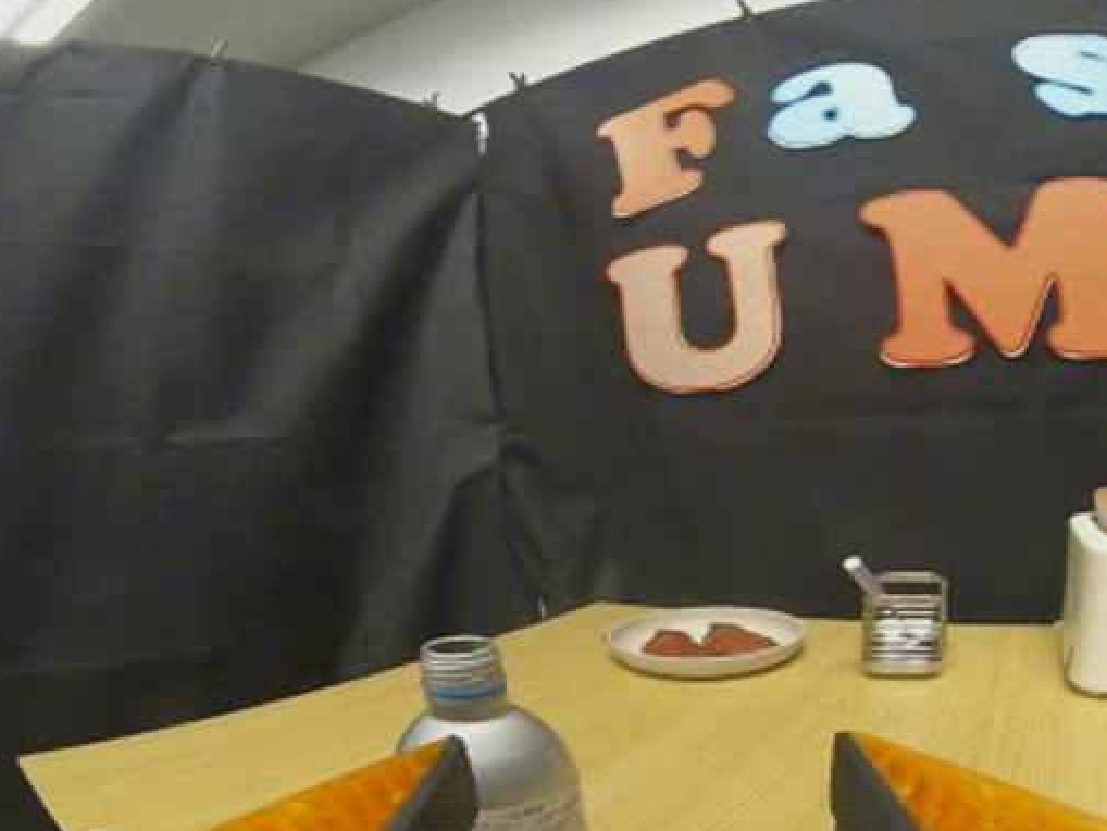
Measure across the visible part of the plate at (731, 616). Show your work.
True size ≈ 22.9 cm
Edges: (605, 641), (801, 641)
Size in pixels = 801 - 605 = 196 px
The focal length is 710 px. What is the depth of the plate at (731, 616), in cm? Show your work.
Depth = focal length * true size / size in pixels = 710 * 22.9 / 196 = 83.0 cm
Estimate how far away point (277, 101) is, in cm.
107.5
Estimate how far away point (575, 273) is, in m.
1.329
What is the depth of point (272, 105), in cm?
106.8
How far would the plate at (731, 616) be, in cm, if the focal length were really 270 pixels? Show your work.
Depth = focal length * true size / size in pixels = 270 * 22.9 / 196 = 31.5 cm
